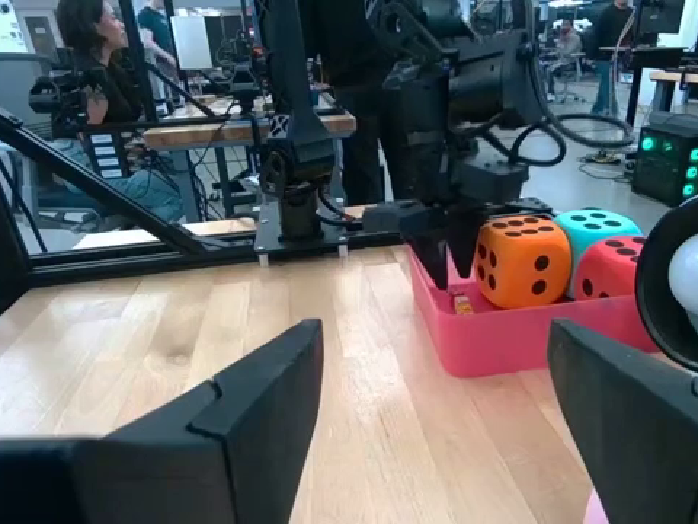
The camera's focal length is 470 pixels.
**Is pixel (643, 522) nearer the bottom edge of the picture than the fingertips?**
Yes.

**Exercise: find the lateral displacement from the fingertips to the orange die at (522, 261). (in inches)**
It's 4.4in to the right.

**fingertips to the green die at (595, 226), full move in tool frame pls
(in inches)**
Move the gripper 7.6in to the right, 3.4in down and 14.7in forward.

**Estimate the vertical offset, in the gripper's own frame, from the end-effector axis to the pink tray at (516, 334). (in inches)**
The up/down offset of the pink tray at (516, 334) from the tool axis, in the gripper's own frame, is 5.5in down.

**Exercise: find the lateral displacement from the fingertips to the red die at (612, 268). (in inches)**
It's 7.1in to the right.

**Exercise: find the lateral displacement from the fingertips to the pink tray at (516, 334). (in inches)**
It's 3.4in to the right.

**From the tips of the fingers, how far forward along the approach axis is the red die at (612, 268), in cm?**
Approx. 29.4cm.

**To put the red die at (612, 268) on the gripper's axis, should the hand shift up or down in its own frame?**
In gripper coordinates, the vertical direction toward the red die at (612, 268) is down.

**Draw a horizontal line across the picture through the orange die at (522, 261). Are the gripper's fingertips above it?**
No.

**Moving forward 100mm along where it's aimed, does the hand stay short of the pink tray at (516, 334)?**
yes

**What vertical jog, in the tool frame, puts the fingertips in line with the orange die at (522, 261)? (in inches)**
Go 4.4in down.

